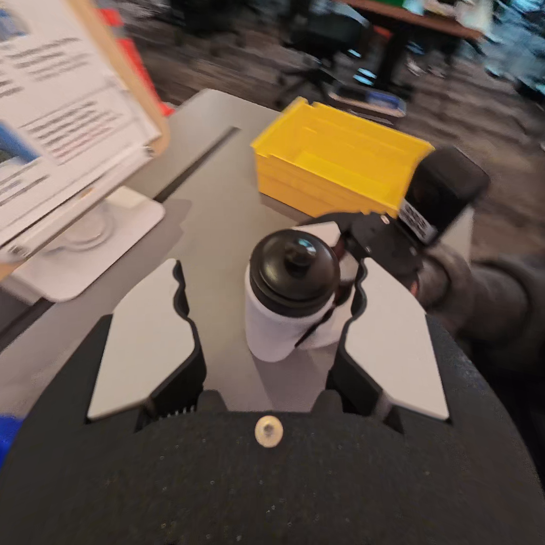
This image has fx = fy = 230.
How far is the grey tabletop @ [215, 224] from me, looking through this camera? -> About 43.1 cm.
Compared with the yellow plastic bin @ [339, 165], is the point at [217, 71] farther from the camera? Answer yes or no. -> Yes.
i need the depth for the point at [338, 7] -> The point at [338, 7] sits about 267.0 cm away.
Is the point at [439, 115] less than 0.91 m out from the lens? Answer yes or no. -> No.
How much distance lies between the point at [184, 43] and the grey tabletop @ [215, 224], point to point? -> Just about 307.0 cm.
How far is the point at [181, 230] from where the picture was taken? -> Estimated at 41.8 cm.
